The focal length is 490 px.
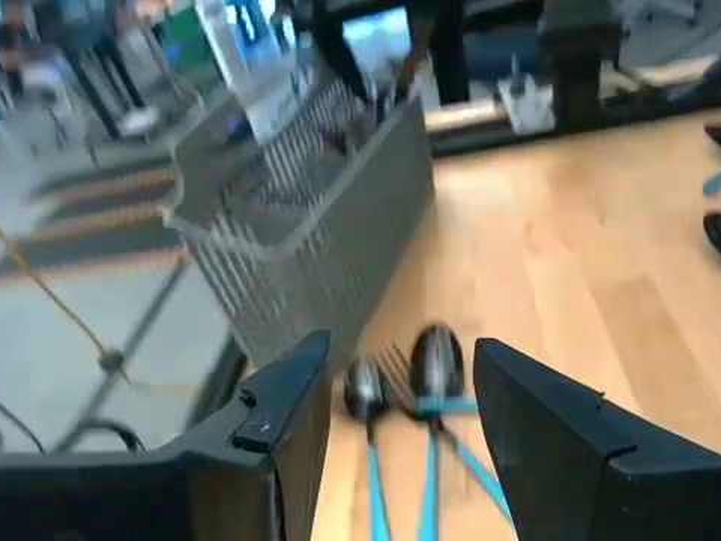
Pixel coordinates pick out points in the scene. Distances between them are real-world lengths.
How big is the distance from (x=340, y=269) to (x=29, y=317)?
249.4 centimetres

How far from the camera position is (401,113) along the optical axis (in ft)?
1.547

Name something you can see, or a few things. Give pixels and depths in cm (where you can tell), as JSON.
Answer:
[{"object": "wire basket", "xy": [307, 211]}, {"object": "table", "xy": [607, 286], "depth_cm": 39.7}, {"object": "spoon", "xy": [434, 365], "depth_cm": 35.1}]

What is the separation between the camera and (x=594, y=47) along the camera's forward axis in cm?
55.2

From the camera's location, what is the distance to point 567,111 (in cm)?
60.3

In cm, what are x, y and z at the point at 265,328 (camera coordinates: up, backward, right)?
(-4.3, -36.6, -7.1)

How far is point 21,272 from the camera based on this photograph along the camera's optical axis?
8.959ft

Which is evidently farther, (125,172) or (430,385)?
(125,172)

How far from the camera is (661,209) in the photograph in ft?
1.492

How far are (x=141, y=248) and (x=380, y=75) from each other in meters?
2.386

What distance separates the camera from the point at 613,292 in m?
0.391

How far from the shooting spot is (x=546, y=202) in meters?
0.512

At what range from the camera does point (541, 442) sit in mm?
73

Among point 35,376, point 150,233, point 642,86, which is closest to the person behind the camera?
point 642,86

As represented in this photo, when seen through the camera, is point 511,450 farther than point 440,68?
No

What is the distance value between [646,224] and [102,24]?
13.298 ft

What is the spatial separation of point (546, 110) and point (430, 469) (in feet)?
1.690

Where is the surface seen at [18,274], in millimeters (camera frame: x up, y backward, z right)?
(-21, -2725, -1899)
